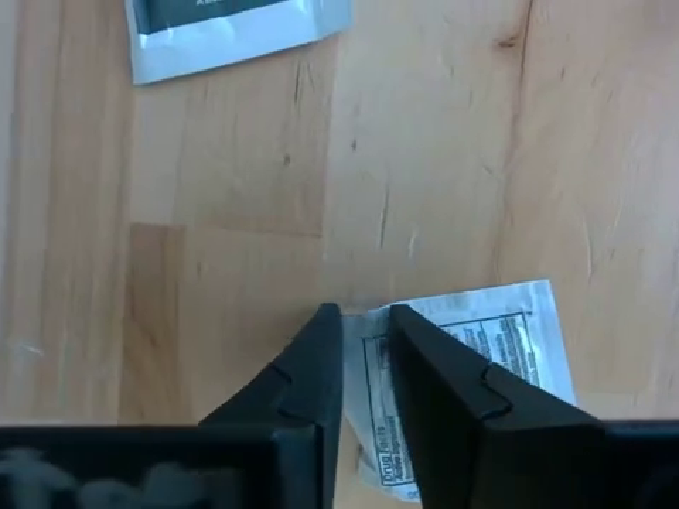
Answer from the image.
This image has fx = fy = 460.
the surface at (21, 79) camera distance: 7.7 cm
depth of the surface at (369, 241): 8.9 cm
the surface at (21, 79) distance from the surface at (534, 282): 10.2 cm
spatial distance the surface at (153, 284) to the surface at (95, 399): 2.5 cm
